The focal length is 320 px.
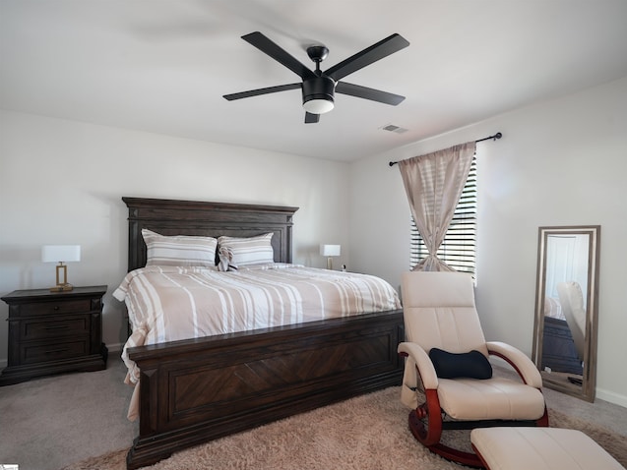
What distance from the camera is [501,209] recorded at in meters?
3.46

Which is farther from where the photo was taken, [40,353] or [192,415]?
[40,353]

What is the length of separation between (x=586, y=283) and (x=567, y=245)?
361 mm

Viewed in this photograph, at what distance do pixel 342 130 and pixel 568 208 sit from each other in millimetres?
2482

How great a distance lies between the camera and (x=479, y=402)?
5.94ft

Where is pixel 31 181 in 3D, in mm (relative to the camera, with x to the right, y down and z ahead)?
(-3080, -586, 3512)

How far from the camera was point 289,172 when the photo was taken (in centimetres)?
515

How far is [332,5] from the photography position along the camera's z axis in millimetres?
1856

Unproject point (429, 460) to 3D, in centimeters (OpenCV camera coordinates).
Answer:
(68, 133, 190)

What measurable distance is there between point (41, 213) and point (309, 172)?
3.52m

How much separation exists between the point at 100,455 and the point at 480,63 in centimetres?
369

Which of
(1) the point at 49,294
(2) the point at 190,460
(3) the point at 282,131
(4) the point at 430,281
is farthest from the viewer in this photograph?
(3) the point at 282,131

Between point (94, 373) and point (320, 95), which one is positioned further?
point (94, 373)

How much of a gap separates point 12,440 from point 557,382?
417 centimetres

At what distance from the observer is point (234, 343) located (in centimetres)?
212

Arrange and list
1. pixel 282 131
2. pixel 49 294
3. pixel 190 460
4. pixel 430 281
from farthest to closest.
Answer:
pixel 282 131
pixel 49 294
pixel 430 281
pixel 190 460

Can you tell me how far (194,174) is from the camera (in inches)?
173

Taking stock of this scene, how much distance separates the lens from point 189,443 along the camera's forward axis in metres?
1.97

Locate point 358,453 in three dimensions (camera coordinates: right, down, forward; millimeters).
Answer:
(274, 1328, 1953)

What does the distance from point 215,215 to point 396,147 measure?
2.77m

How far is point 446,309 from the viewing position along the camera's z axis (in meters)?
2.56

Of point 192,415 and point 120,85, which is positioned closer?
point 192,415

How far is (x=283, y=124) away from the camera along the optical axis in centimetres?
380
